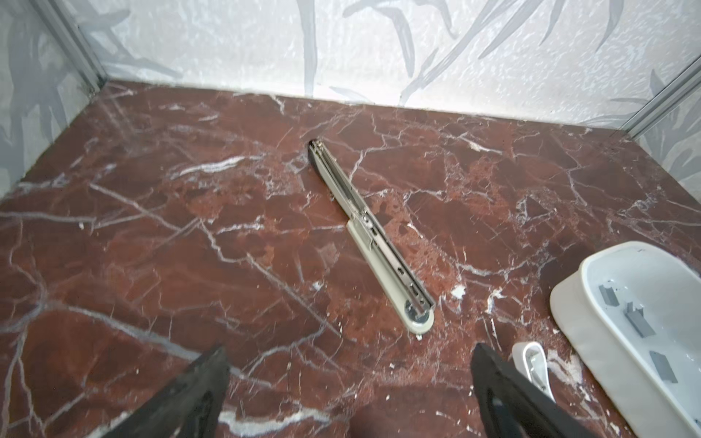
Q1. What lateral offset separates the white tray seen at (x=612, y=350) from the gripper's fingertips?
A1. 258 mm to the right or so.

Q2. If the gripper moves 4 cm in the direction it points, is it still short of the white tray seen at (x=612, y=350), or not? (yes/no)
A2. yes

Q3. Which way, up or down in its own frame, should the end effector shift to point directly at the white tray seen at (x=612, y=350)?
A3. You'd move down.

